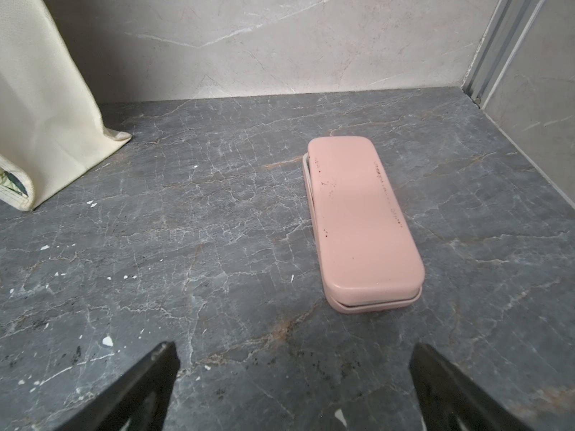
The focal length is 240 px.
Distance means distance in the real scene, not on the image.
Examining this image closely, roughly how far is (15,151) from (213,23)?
10.89 inches

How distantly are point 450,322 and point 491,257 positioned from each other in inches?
2.80

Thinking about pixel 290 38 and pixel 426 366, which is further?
pixel 290 38

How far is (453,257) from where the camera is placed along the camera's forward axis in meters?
0.193

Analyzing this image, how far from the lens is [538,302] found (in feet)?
0.547

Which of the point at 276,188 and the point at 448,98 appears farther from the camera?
the point at 448,98

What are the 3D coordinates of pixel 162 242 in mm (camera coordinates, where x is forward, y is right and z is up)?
(222, -111, -23)

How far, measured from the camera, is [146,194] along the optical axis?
26.4 centimetres

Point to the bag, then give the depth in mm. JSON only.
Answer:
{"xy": [20, 111], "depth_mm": 251}

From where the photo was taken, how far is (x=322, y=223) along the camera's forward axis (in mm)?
187

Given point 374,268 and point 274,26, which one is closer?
point 374,268

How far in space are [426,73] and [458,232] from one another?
305 millimetres

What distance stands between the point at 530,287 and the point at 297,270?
0.178 m

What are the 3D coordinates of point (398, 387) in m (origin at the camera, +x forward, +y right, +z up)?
(0.143, 0.067, -0.098)

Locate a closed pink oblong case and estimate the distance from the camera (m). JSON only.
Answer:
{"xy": [360, 221], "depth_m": 0.187}

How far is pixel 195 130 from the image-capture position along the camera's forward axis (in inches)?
13.29

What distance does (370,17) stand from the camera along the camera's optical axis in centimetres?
34.2

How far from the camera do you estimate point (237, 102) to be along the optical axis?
378 mm

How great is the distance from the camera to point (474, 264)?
18.8cm
